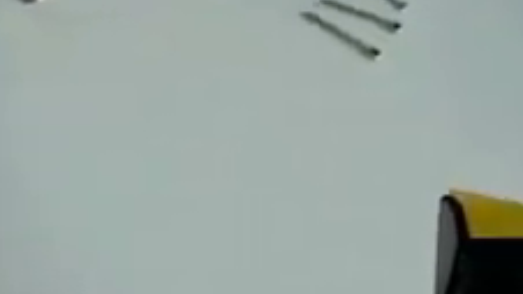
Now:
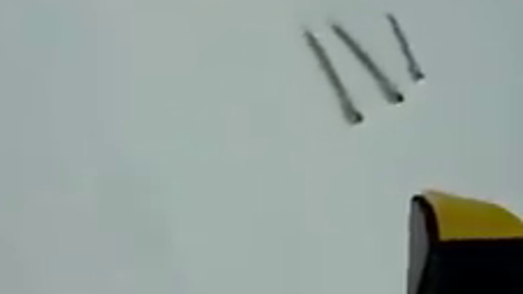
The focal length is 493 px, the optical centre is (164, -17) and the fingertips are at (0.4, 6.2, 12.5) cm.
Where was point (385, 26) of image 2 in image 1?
out of view
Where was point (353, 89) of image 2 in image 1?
[358, 34]
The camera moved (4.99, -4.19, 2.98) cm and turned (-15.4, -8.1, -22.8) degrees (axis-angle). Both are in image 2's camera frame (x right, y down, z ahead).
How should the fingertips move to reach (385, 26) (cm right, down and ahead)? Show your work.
Same point in image 1: out of view, so can't triangulate
Depth ~ 24.7 cm
Right of the camera ~ 11.9 cm
Down from the camera ~ 2.3 cm
Offset = (right, down, depth) - fingertips = (11.9, 2.3, 24.7) - (0.4, 6.2, 12.5) = (11.5, -3.9, 12.2) cm
Between the fingers? no
